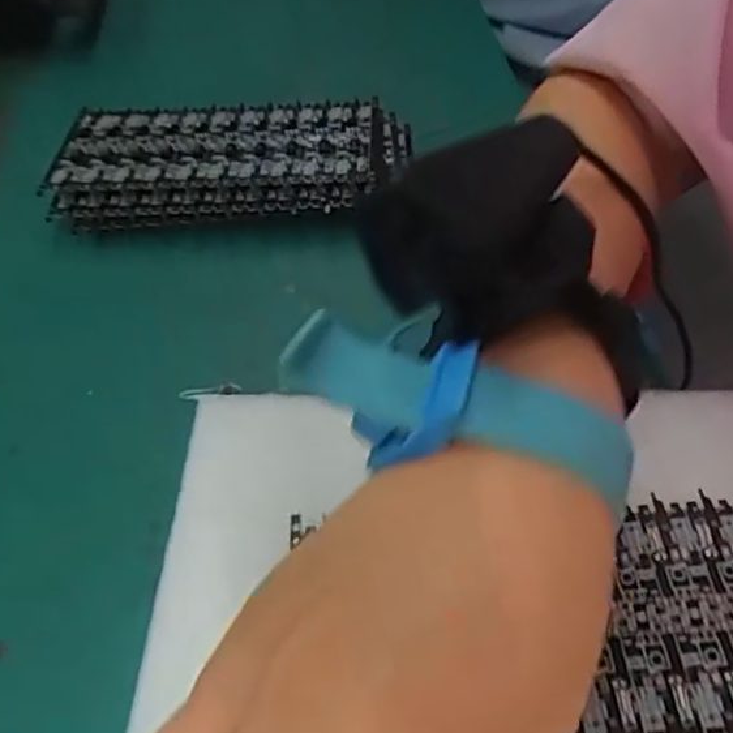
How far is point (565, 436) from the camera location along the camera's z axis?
0.157 meters

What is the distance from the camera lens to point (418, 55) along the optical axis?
0.822 m

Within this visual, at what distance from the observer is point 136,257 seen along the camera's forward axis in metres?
0.359

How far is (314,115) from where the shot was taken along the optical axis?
38.1 cm

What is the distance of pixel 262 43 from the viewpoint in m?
0.726

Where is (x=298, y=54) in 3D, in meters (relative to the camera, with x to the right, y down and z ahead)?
(-0.072, -0.328, 0.771)

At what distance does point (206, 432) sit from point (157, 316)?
3.48 inches

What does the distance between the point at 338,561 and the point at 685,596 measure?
0.429 feet

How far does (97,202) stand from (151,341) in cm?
7.9

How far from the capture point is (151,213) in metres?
0.358

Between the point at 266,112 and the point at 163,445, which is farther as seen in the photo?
the point at 266,112

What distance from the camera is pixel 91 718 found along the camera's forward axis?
0.319 m

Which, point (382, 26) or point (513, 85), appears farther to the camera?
point (513, 85)

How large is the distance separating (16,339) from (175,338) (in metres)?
0.069

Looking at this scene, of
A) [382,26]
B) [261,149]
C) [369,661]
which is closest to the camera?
[369,661]

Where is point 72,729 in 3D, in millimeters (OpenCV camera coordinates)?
(-127, 157, 315)

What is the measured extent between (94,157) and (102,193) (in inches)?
1.15

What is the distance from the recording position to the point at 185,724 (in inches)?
5.59

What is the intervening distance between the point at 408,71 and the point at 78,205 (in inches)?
23.23

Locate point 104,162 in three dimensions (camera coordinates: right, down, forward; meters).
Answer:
(-0.131, -0.102, 0.367)

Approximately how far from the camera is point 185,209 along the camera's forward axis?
35.6 centimetres

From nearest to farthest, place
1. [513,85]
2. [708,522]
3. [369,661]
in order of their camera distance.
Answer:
[369,661] < [708,522] < [513,85]
